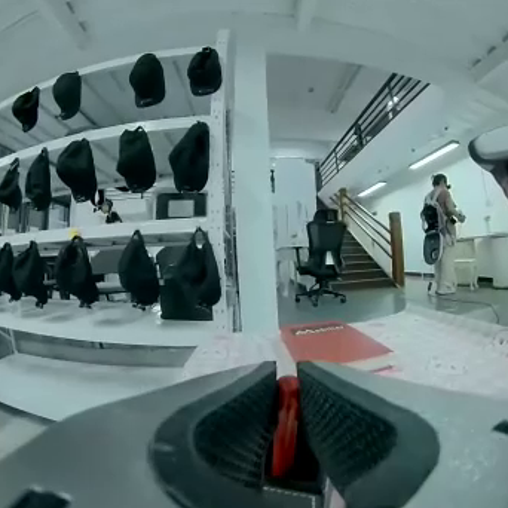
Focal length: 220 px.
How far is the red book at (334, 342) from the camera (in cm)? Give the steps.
Actual span ~ 20.8 cm
Endpoints: (284, 342), (379, 342)
Apparent span = 379 - 284 = 95 px
Distance from the camera = focal length * actual span / apparent span = 220 * 20.8 / 95 = 48.2 cm
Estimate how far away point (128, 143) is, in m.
0.667
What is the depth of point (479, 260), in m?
2.928
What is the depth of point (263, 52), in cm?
137.2
